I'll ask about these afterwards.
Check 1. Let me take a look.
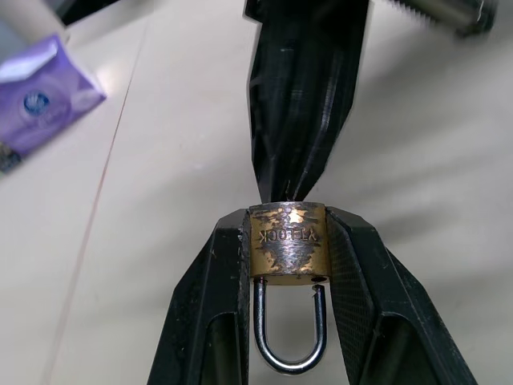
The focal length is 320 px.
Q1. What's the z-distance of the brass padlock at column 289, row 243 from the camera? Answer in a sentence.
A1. The brass padlock at column 289, row 243 sits about 3.5 inches away.

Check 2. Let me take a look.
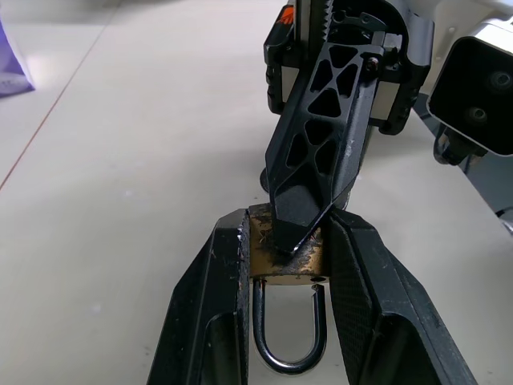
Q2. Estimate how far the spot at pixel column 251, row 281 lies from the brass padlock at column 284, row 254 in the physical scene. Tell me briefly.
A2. Just about 0.5 inches.

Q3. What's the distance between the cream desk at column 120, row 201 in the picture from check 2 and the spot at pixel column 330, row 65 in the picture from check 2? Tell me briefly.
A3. Approximately 7.5 inches.

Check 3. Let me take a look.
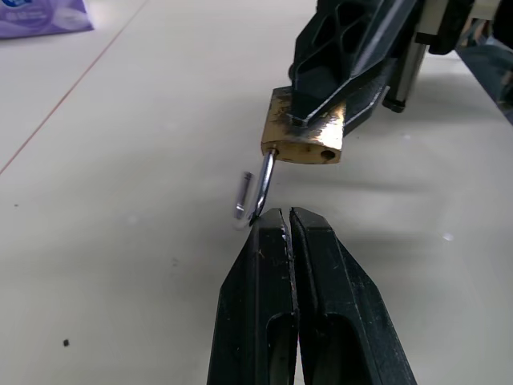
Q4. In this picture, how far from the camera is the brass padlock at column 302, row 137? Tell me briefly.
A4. 3.6 inches, roughly.

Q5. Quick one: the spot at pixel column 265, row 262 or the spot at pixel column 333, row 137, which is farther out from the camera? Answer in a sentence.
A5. I think the spot at pixel column 333, row 137.

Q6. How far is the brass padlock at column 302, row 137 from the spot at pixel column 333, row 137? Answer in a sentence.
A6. They're about 0.4 inches apart.

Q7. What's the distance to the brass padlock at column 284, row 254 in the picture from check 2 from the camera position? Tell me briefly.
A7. Depth: 3.4 inches.

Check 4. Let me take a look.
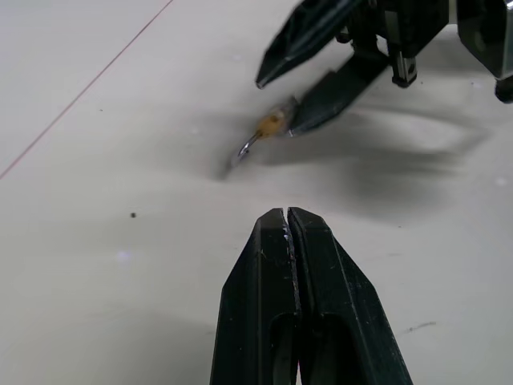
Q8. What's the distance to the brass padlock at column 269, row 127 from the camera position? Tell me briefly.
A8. About 6.8 inches from the camera.

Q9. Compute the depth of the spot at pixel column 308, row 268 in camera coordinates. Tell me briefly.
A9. Approximately 2.6 inches.

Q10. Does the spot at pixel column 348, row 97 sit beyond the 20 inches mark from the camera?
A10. No

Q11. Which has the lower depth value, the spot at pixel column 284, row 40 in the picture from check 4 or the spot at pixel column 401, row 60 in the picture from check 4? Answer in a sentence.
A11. It's the spot at pixel column 284, row 40 in the picture from check 4.

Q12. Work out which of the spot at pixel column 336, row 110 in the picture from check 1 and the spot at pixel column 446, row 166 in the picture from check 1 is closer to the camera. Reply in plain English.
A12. the spot at pixel column 336, row 110 in the picture from check 1

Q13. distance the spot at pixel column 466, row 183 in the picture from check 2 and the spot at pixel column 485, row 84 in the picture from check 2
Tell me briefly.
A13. Somewhere around 7.1 inches.

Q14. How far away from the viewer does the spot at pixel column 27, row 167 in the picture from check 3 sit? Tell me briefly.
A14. 8.4 inches or so.

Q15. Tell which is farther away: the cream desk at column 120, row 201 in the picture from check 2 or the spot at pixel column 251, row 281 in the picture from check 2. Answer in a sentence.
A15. My answer is the cream desk at column 120, row 201 in the picture from check 2.

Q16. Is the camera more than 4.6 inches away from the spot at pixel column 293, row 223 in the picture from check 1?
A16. No

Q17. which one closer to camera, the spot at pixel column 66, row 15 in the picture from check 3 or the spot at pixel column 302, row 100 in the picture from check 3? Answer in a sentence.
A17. The spot at pixel column 302, row 100 in the picture from check 3 is in front.

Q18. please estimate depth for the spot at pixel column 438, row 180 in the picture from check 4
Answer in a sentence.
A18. I'd say 7.2 inches.

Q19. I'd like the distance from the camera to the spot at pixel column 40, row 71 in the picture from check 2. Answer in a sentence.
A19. It's 15.1 inches away.

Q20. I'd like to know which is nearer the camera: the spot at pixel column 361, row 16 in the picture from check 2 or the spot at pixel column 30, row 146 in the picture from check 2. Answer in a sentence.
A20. The spot at pixel column 361, row 16 in the picture from check 2 is the nearer one.

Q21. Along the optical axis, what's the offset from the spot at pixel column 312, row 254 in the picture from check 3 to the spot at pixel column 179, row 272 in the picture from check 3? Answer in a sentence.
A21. It's 3.5 inches farther away.

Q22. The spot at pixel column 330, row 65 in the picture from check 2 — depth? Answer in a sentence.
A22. It's about 4.1 inches away.

